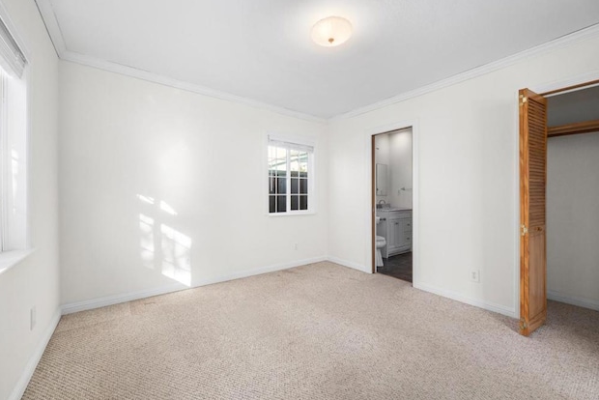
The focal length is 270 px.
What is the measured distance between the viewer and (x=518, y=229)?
2711 millimetres

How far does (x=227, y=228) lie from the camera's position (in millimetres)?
3796

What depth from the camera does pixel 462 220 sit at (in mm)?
3141

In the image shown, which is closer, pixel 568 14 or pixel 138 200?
pixel 568 14

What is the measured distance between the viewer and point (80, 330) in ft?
7.70

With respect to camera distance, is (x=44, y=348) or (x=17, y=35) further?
(x=44, y=348)

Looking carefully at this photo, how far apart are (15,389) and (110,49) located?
2.82 meters

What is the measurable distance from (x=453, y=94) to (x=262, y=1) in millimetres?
2449

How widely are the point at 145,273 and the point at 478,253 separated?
12.5 ft

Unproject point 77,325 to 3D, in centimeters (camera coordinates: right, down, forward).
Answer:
(-205, 115, 245)

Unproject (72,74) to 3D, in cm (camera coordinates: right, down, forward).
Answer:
(-231, -128, 272)

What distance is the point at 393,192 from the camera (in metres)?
6.15

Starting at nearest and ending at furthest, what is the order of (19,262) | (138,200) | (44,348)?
(19,262), (44,348), (138,200)

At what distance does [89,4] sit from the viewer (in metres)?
2.04

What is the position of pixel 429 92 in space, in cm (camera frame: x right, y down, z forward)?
(166, -138, 344)

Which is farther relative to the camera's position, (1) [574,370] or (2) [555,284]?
(2) [555,284]

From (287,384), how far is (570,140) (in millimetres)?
3834

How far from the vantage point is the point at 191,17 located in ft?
7.12

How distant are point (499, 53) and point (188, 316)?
406 centimetres

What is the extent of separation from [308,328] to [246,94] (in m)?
3.08

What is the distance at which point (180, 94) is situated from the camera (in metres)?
3.38

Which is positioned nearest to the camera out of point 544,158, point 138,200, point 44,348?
point 44,348

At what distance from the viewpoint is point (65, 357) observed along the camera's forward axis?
1.96 m
